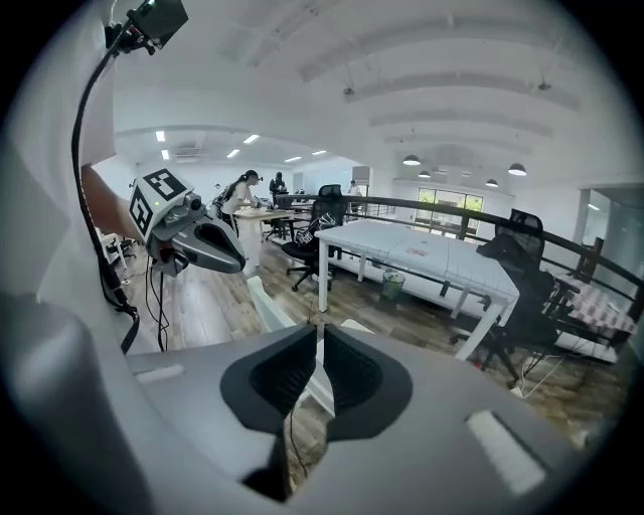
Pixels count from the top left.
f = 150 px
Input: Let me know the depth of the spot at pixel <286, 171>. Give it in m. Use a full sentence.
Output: The photo places the spot at pixel <286, 171> at a depth of 5.16 metres.
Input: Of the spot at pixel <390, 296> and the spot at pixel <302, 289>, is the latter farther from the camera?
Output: Yes
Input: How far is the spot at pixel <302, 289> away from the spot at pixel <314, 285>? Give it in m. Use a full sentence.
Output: Measured in 3D, the distance from the spot at pixel <302, 289> to the spot at pixel <314, 285> is 0.16 metres.
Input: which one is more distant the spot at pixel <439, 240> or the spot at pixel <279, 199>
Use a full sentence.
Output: Seen from the camera, of the spot at pixel <439, 240> and the spot at pixel <279, 199> the further one is the spot at pixel <279, 199>.
